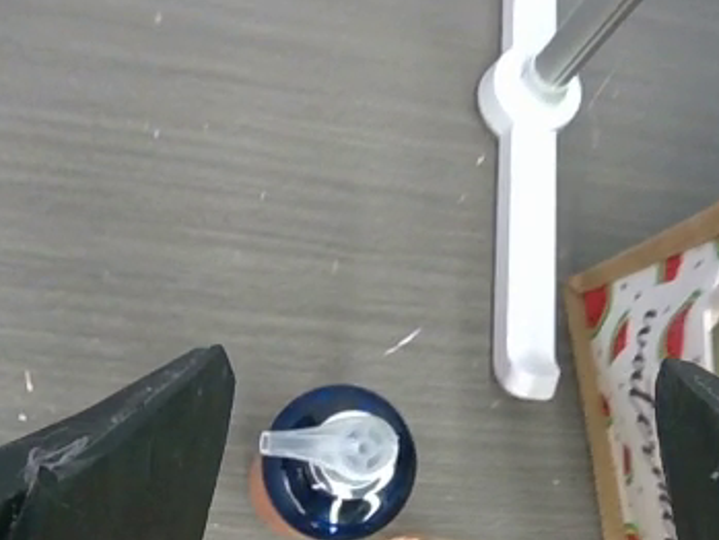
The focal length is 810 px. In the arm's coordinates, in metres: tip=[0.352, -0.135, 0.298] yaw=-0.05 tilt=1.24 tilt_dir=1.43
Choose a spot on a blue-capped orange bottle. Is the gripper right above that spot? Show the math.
Blue-capped orange bottle: at (336, 456)
Going straight down, the gripper lands at: (342, 452)
Gap right in the image ≈ -0.002 m
Gap up in the image ≈ -0.001 m
Image right, in the arm's axes = (cos(yaw), sin(yaw)) = (cos(-0.05), sin(-0.05)) = (0.999, -0.050)
Image up, in the arm's axes = (-sin(yaw), cos(yaw)) = (0.050, 0.999)
Move = gap right × image right + gap up × image up = -0.002 × (0.999, -0.050) + (-0.001) × (0.050, 0.999) = (-0.002, -0.001) m
Target = tip + move = (0.352, -0.135) + (-0.002, -0.001) = (0.350, -0.136) m
Length of the move = √((-0.002)² + (-0.001)²) = 0.002 m
Lined up (within 0.02 m)? 0.002 < 0.02, so yes
